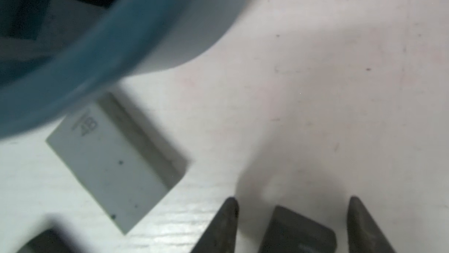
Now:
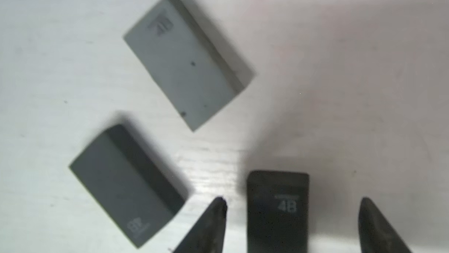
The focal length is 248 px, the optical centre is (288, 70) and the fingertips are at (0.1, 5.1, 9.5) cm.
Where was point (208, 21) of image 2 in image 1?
[139, 112]
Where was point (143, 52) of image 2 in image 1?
[67, 155]
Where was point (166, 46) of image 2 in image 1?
[92, 147]
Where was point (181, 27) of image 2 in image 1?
[107, 125]
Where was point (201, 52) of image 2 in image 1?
[129, 149]
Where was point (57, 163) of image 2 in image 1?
out of view
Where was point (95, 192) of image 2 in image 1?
out of view
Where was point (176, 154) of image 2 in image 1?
out of view
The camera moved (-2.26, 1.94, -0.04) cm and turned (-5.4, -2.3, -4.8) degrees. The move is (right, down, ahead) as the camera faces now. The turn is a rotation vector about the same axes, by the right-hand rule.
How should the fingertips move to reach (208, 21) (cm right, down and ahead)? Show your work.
In image 1: (139, 112)
Lens distortion: small
With the camera's turn undone = (139, 112) rotated by (5.4, 2.3, 4.8) degrees = (152, 76)
Shift in x = 152 − 208 = -56 px
Pixels from centre = 152 − 288 = -136 px
Depth = (focal length × move right − pixels from centre × move ahead) / shift = (248 × (-2.26) − (-136) × (-0.04)) / (-56) = (-560.48 − 5.44) / (-56) = -565.92 / (-56) = 10.1 cm
Right of the camera = (x − centre x) × depth / focal length = (208 − 288) × 10.1 / 248 = -3.3 cm
Down from the camera = (y − centre y) × depth / focal length = (21 − 70) × 10.1 / 248 = -2.0 cm
From the fingertips = (right, down, depth) − fingertips = (-3.3, -2.0, 10.1) − (0.1, 5.1, 9.5) = (-3.4, -7.1, 0.6) cm
Between the fingers? no
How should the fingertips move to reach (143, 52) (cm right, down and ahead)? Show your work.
In image 1: (67, 155)
Lens distortion: small
With the camera's turn undone = (67, 155) rotated by (5.4, 2.3, 4.8) degrees = (84, 110)
Shift in x = 84 − 143 = -59 px
Pixels from centre = 84 − 288 = -204 px
Depth = (focal length × move right − pixels from centre × move ahead) / shift = (248 × (-2.26) − (-204) × (-0.04)) / (-59) = (-560.48 − 8.16) / (-59) = -568.64 / (-59) = 9.6 cm
Right of the camera = (x − centre x) × depth / focal length = (143 − 288) × 9.6 / 248 = -5.6 cm
Down from the camera = (y − centre y) × depth / focal length = (52 − 70) × 9.6 / 248 = -0.7 cm
From the fingertips = (right, down, depth) − fingertips = (-5.6, -0.7, 9.6) − (0.1, 5.1, 9.5) = (-5.7, -5.8, 0.1) cm
Between the fingers? no
